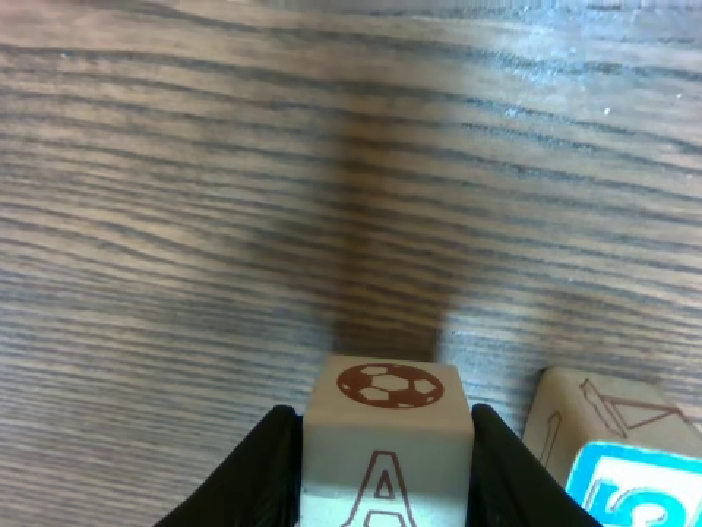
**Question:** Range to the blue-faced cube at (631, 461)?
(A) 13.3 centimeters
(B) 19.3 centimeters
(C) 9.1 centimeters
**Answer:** (C)

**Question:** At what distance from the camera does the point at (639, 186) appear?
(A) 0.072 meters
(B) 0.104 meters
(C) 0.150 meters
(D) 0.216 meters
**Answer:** (B)

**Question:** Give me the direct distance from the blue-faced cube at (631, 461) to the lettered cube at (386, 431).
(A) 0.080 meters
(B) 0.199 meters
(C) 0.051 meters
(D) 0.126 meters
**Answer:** (C)

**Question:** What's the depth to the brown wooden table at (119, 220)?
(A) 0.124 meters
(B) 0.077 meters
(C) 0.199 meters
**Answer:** (A)

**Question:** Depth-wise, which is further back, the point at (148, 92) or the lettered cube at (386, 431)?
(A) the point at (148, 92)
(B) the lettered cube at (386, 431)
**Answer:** (A)

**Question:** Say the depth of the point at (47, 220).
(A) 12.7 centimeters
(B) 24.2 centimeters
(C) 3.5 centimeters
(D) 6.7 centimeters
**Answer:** (A)

